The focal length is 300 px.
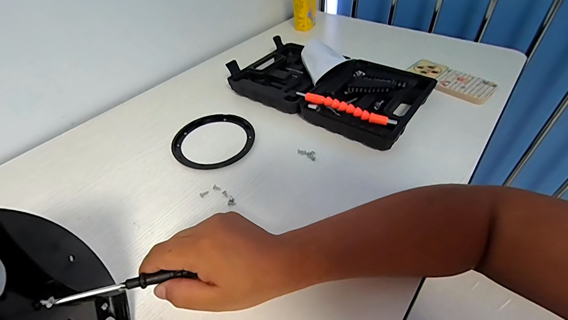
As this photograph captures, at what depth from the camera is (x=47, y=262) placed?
19.6cm

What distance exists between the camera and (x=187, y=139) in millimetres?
501

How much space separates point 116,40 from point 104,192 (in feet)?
3.96

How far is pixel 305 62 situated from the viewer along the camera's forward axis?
597 millimetres

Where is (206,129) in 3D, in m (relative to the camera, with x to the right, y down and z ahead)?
(-0.135, -0.052, 0.516)

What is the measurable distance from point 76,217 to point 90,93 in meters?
1.13

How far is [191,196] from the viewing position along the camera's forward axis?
1.343 feet

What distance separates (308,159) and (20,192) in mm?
413

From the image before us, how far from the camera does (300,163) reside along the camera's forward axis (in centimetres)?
44.7

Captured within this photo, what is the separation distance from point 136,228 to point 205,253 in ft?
0.69

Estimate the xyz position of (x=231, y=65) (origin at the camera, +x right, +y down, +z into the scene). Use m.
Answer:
(-0.107, -0.191, 0.601)

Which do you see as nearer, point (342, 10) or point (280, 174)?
point (280, 174)

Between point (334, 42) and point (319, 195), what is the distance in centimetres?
83.3

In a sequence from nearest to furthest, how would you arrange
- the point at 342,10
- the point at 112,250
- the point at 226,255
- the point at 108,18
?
1. the point at 226,255
2. the point at 112,250
3. the point at 342,10
4. the point at 108,18

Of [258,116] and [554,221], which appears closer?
[554,221]

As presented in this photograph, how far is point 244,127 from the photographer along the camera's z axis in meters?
0.51

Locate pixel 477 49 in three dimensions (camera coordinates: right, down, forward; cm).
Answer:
(48.4, -27.8, 74.4)

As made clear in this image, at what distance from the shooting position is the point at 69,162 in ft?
1.53

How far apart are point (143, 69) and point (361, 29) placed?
41.99 inches

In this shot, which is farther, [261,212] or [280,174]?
[280,174]

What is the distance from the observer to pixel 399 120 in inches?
18.01

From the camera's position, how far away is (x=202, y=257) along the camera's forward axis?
0.21 meters

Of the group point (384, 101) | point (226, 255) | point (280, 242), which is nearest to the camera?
point (226, 255)
